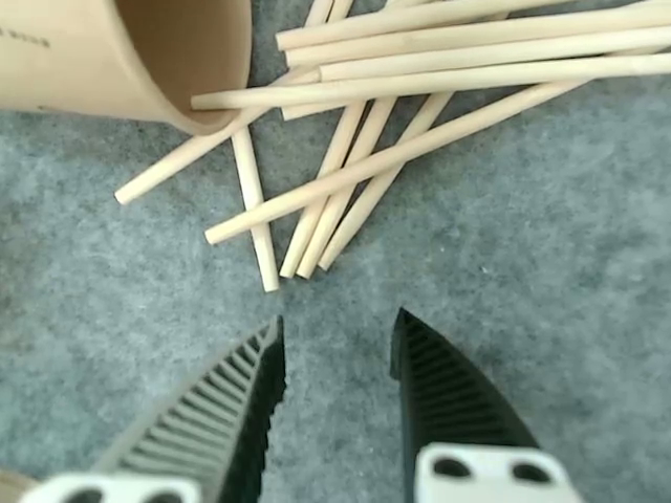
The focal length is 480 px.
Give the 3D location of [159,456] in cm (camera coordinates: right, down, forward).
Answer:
(-2.6, 3.3, 7.6)

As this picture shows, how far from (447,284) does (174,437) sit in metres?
0.074

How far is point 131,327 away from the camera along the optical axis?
128 millimetres

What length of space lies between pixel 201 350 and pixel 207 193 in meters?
0.042

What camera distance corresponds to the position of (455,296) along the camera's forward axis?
122 millimetres

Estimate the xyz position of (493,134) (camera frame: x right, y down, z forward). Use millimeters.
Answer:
(41, -27, 119)

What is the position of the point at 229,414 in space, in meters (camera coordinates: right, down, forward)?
(-0.017, 0.030, 0.084)

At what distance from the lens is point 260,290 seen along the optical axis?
12.5 centimetres

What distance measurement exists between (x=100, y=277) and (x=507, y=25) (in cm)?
11.8

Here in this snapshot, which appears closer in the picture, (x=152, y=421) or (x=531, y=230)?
(x=152, y=421)

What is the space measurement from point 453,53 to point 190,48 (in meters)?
0.063

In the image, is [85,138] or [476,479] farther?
[85,138]

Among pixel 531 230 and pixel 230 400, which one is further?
pixel 531 230

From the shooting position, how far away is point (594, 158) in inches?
4.63

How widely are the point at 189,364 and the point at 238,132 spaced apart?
0.204 feet

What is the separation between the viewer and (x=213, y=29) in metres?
0.119

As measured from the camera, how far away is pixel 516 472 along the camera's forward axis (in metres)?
0.065

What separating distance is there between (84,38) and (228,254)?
59 mm

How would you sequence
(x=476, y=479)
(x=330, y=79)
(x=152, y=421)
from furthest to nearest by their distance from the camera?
(x=330, y=79)
(x=152, y=421)
(x=476, y=479)

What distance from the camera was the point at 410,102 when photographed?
121 mm

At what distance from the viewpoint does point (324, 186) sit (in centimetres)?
11.5

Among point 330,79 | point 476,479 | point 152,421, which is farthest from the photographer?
point 330,79

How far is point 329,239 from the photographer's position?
12.1 centimetres
